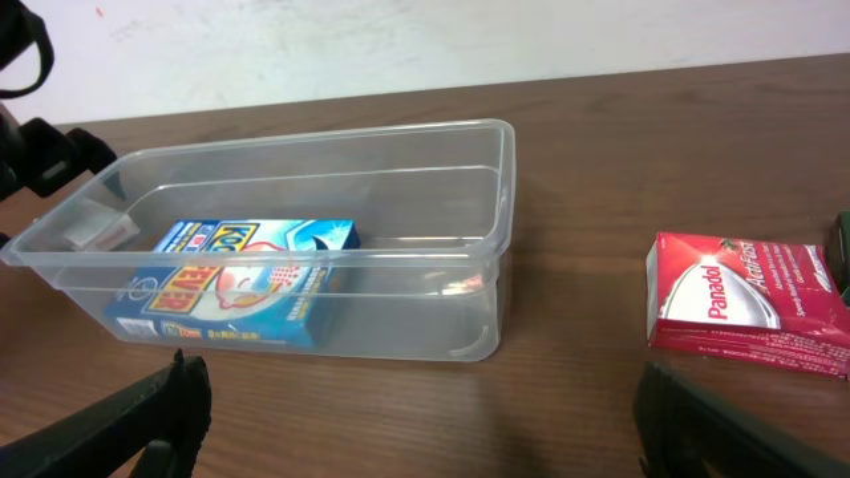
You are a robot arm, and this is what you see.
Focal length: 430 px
(1) Does the red ActiFast box located at (748, 306) appear on the left or right relative to the tool tip? Return JSON.
Solution: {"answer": "right"}
(2) What is the remaining forward travel for the fingers to reach the red ActiFast box located at (748, 306) (cm)? Return JSON.
Solution: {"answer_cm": 11.3}
(3) Tell me the sideways distance I'd have to cover to line up with the container located at (415, 179). I need it in cm. Return JSON. Use signs: + is right.
Solution: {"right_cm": -0.6}
